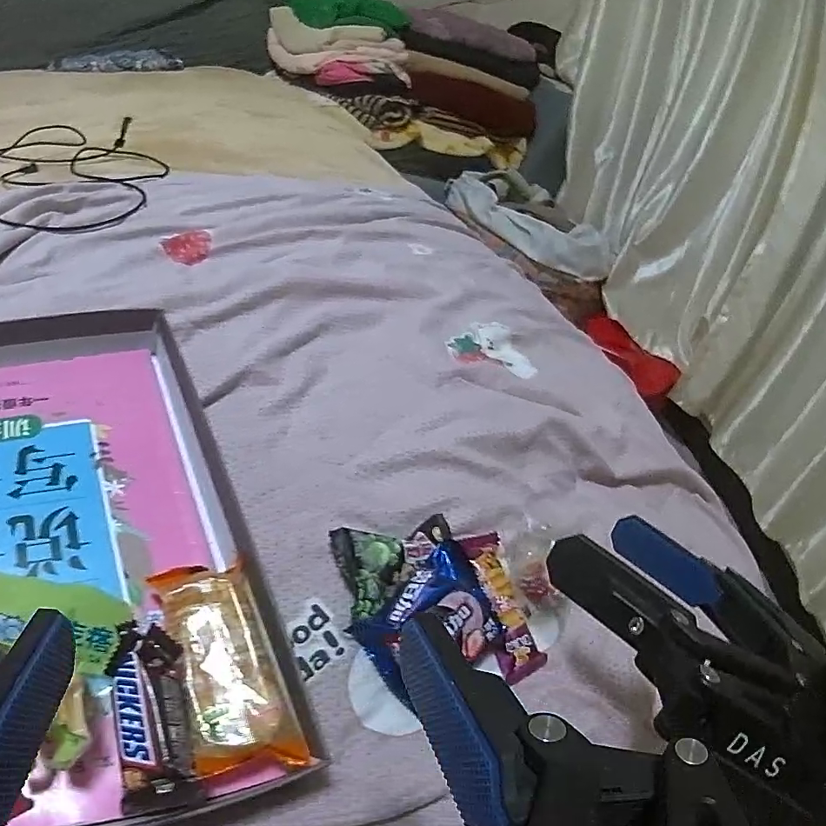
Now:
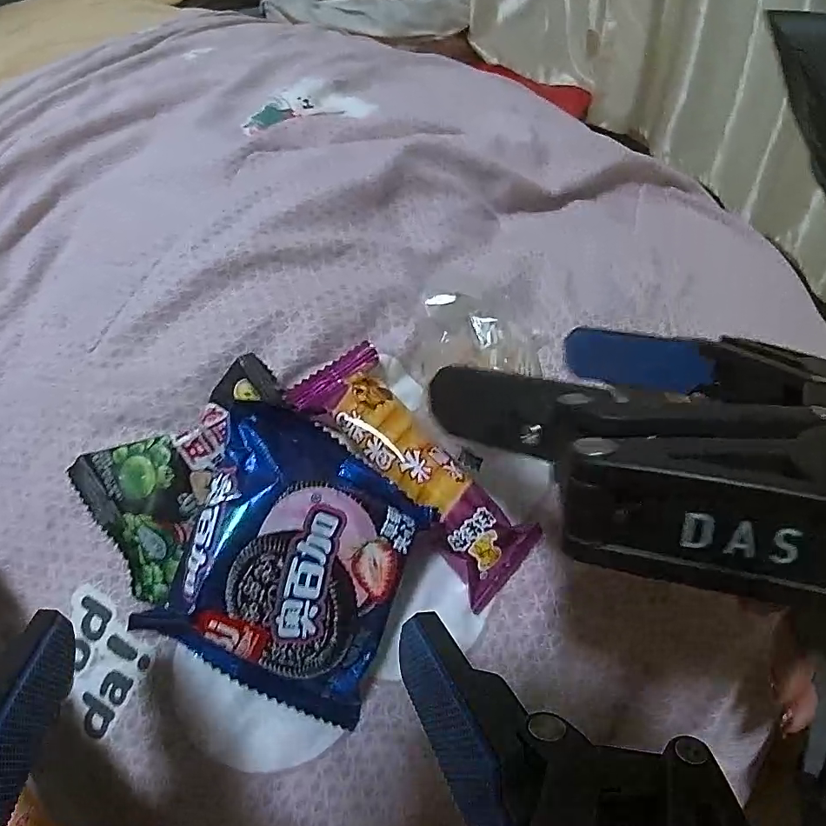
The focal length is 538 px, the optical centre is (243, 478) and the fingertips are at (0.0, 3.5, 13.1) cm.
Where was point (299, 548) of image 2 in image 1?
[448, 618]
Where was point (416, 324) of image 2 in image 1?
[517, 533]
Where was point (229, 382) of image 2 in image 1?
[429, 524]
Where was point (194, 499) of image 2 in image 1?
[400, 576]
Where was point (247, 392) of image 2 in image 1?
[438, 534]
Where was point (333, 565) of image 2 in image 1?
[458, 633]
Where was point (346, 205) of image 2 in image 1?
[504, 445]
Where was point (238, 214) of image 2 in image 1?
[445, 421]
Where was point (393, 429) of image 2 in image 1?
[498, 582]
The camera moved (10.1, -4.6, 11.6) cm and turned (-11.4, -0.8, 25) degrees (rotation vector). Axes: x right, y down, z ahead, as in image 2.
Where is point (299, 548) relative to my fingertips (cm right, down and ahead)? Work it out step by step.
Same point in image 1: (448, 618)
Lens distortion: too large to triangulate
Estimated depth ≈ 13.4 cm
Right of the camera = (x - centre x) × depth / focal length = (299 - 243) × 13.4 / 538 = 1.4 cm
Down from the camera = (y - centre y) × depth / focal length = (548 - 478) × 13.4 / 538 = 1.7 cm
From the fingertips = (right, down, depth) - fingertips = (1.4, 1.7, 13.4) - (0.0, 3.5, 13.1) = (1.4, -1.8, 0.3) cm
Is that point where the fingertips would close? maybe
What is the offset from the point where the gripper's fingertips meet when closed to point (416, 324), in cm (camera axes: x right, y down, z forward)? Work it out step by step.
Same point in image 1: (517, 533)
Lens distortion: too large to triangulate
Estimated depth ≈ 18.5 cm
Right of the camera ≈ 6.4 cm
Down from the camera ≈ -5.7 cm
From the fingertips = (right, down, depth) - fingertips = (6.4, -5.7, 18.5) - (0.0, 3.5, 13.1) = (6.4, -9.2, 5.4) cm
Is that point where the fingertips would close? no
